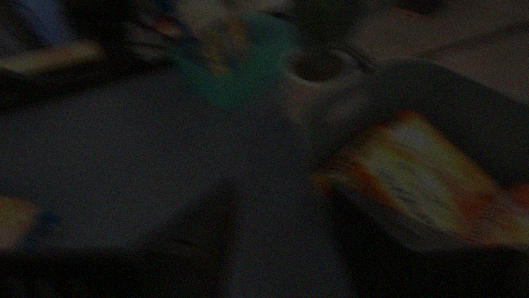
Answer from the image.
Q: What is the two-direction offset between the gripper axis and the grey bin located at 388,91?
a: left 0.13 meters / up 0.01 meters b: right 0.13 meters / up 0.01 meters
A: b
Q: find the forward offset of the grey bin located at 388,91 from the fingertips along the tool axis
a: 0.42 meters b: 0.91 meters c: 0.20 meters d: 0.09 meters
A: c
